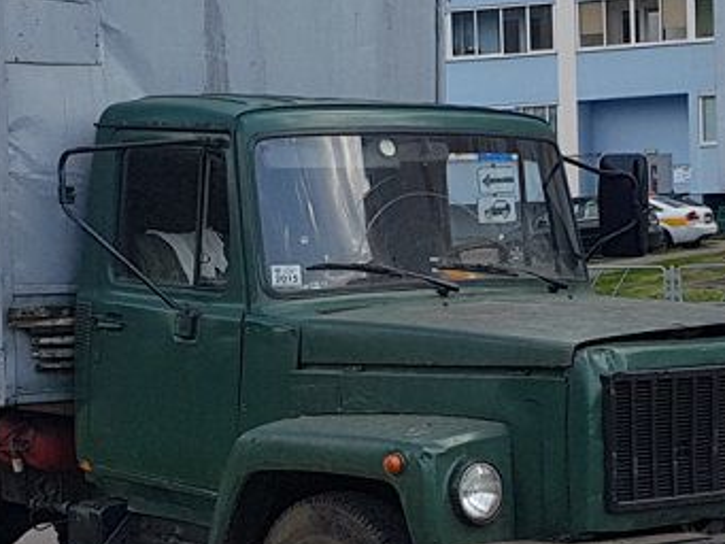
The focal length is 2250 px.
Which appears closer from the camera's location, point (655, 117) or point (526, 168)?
point (526, 168)

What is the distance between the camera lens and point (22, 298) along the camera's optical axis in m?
9.15

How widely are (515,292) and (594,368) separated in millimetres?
1398

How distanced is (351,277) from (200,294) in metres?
0.62

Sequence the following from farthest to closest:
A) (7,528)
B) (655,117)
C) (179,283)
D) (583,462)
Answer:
(655,117)
(7,528)
(179,283)
(583,462)

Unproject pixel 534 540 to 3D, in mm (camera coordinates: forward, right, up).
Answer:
(7244, 556, -869)

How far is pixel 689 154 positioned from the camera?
59.9m

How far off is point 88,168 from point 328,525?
2.32m

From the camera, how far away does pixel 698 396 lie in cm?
747

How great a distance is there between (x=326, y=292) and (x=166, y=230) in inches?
32.5

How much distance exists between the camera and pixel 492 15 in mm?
62793

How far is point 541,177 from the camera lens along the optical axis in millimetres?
9053

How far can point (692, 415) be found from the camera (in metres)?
7.46

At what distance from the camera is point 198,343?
8.48m

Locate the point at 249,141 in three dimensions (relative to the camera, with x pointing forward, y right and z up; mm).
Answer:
(8363, -415, 482)

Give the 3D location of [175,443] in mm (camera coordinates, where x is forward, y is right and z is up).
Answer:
(8618, -713, -653)

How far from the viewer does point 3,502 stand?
1023 centimetres

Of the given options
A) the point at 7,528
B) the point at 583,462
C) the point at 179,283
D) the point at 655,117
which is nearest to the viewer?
the point at 583,462

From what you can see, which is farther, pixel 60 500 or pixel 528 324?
pixel 60 500

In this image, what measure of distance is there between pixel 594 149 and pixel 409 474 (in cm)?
5595

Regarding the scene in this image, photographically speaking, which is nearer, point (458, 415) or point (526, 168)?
point (458, 415)

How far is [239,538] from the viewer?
799 cm

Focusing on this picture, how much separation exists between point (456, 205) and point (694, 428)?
1.63 metres
